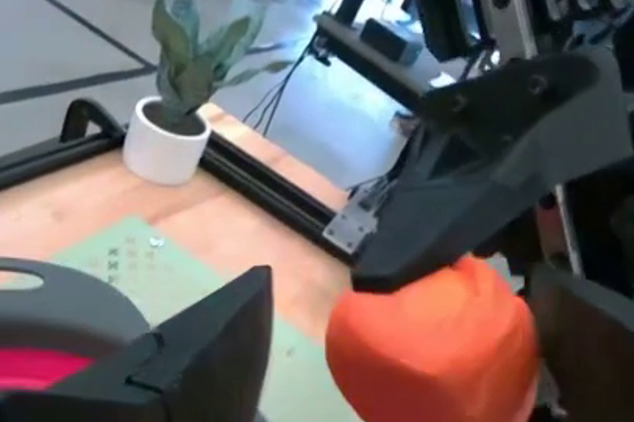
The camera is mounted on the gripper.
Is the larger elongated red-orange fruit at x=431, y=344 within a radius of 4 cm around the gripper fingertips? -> Yes.
